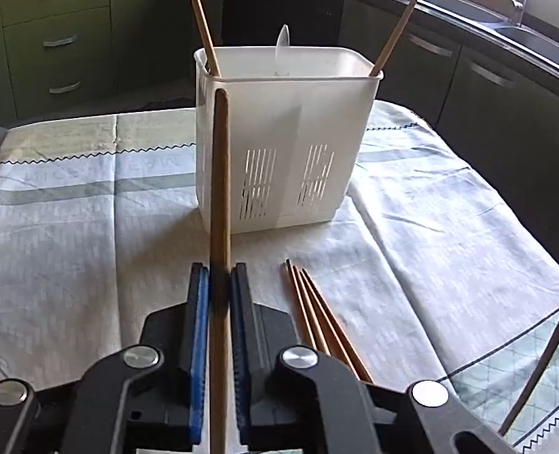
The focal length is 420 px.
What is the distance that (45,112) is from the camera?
1575mm

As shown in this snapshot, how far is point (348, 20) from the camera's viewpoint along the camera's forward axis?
1115 millimetres

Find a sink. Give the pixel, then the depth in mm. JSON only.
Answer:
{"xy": [547, 49], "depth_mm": 1008}

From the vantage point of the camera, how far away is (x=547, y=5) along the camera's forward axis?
1068 millimetres

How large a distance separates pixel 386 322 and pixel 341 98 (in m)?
0.185

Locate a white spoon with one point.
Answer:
(283, 43)

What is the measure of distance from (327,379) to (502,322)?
347mm

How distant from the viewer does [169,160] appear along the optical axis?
1.483 feet

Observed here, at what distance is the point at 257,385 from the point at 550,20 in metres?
1.556

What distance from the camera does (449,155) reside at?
0.550 metres

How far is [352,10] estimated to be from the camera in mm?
1088

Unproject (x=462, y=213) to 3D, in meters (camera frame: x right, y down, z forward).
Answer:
(0.217, -0.011, 0.461)

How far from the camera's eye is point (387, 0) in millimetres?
987

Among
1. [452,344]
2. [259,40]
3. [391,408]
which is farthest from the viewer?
[259,40]

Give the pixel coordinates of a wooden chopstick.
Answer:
(219, 205)

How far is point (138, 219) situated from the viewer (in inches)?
14.87

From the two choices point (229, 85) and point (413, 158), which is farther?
point (413, 158)

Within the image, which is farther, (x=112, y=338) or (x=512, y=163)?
(x=512, y=163)

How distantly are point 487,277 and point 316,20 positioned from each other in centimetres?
107.2

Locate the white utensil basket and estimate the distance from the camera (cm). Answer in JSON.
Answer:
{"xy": [285, 151], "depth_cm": 33.0}

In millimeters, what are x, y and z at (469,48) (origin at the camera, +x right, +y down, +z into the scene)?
(474, -409, 873)
